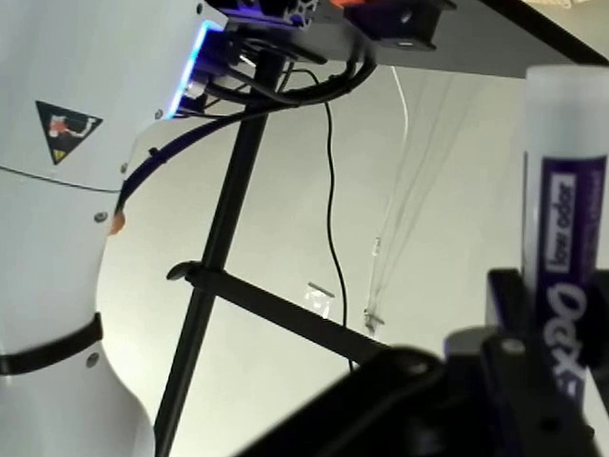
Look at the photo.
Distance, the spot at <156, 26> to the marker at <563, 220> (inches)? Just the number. 14.9
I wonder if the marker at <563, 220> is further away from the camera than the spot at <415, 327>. No
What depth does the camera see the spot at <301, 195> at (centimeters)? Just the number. 198.8
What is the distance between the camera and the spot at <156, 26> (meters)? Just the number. 0.467
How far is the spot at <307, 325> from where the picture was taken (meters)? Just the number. 0.770
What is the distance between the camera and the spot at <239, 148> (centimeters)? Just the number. 87.8
